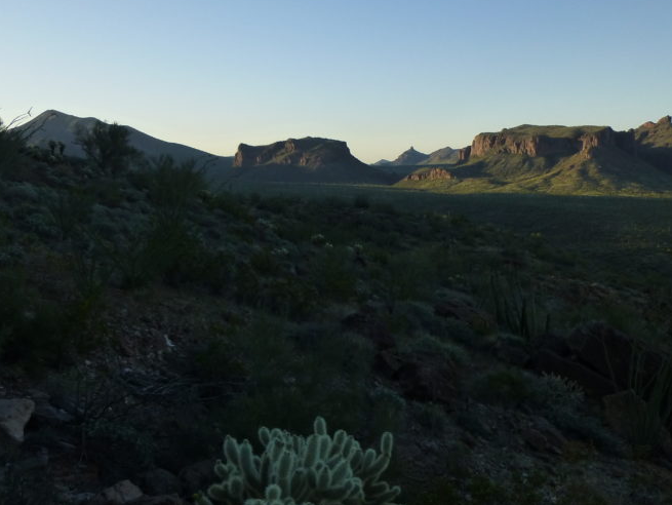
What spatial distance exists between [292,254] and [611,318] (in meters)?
7.26

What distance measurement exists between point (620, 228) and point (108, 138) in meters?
33.0

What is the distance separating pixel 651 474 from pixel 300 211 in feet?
71.0

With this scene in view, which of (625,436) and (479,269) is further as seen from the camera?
(479,269)

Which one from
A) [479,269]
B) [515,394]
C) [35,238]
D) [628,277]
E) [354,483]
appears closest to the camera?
[354,483]

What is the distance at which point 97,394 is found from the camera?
6.87 metres

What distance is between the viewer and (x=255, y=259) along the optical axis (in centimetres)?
1493

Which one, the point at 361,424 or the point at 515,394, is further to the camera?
the point at 515,394

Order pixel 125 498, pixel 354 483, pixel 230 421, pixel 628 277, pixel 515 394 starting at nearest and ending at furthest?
1. pixel 354 483
2. pixel 125 498
3. pixel 230 421
4. pixel 515 394
5. pixel 628 277

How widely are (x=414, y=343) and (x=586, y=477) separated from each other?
4.00m

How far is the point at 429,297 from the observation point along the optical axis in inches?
632

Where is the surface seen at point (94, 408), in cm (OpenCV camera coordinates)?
(-203, 131, 664)

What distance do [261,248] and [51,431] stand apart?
37.7 ft

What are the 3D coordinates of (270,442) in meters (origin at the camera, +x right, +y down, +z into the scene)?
(-0.36, 1.05, 4.34)

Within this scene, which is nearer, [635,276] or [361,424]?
[361,424]

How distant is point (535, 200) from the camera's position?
225ft

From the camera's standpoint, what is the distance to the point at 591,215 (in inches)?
2155

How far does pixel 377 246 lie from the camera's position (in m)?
24.6

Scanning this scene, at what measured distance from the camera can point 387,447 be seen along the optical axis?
4811 mm

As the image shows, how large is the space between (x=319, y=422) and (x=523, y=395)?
20.5ft

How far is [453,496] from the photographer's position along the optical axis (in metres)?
5.07

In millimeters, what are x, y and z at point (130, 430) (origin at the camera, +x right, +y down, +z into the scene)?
(-1640, 1423, 6295)

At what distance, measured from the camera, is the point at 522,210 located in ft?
192
